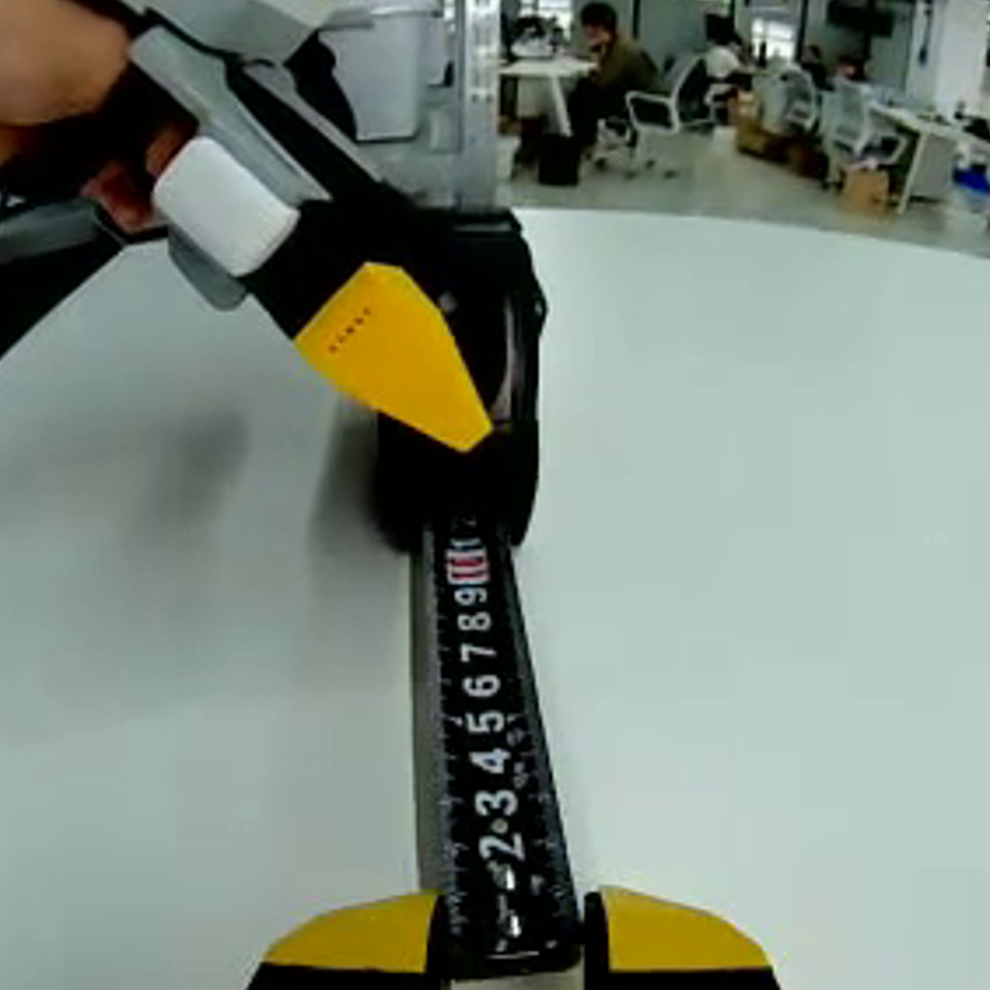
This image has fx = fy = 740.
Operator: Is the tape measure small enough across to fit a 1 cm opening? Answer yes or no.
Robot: no
